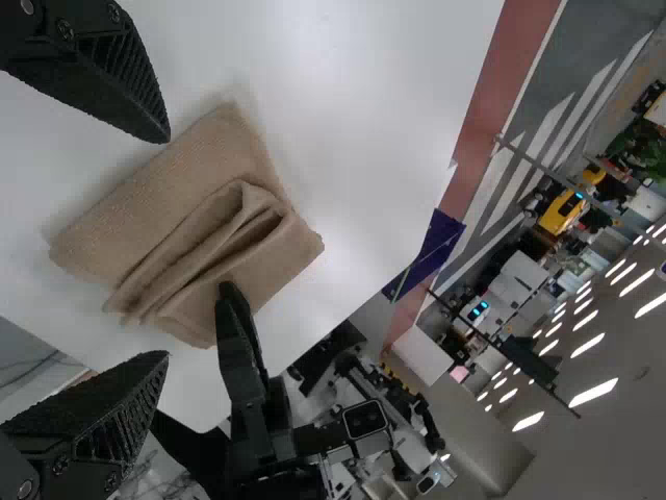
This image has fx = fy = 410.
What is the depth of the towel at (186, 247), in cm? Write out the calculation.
Physical span ≈ 18.8 cm
Endpoints: (109, 310), (276, 176)
Apparent span = √((276 − 109)² + (310 − 176)²) = 214 px
Depth = focal length × physical span ÷ apparent span = 410 × 18.8 ÷ 214 = 36.0 cm
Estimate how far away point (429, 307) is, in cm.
690.8
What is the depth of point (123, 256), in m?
0.330
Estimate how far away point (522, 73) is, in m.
3.029
